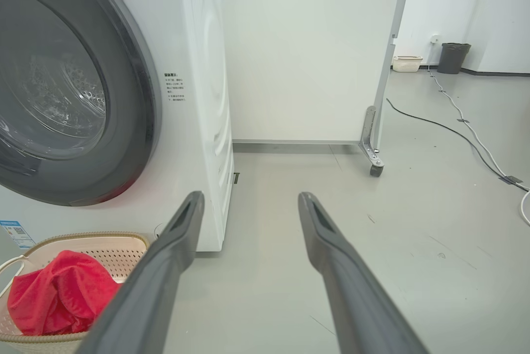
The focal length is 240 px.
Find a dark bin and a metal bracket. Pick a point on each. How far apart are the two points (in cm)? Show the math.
Dark bin: at (454, 49), depth ≈ 227.1 cm
Metal bracket: at (371, 112), depth ≈ 94.6 cm
Difference across the image ≈ 187.7 cm
Depth difference = 227.1 - 94.6 = 132.5 cm
Total distance = sqrt(difference across the image^2 + depth difference^2) = sqrt(187.7^2 + 132.5^2) = 229.8 cm
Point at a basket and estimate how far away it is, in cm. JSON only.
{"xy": [118, 249], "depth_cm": 54.4}
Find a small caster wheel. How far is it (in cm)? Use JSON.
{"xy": [375, 170], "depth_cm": 91.9}
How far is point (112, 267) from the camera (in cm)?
56.8
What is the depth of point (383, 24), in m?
0.773
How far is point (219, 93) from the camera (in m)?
0.616
